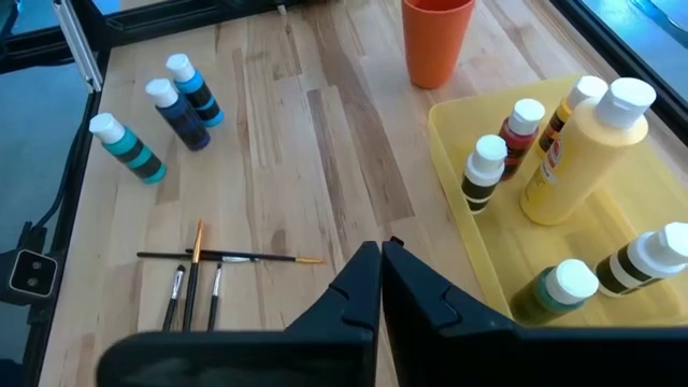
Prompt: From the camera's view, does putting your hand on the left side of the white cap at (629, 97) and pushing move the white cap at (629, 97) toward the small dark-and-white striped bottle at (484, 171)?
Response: no

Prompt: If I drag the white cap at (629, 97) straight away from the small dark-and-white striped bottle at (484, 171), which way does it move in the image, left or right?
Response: right

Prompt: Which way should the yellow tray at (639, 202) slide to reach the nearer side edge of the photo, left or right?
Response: right

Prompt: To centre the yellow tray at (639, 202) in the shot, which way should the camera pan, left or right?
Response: right

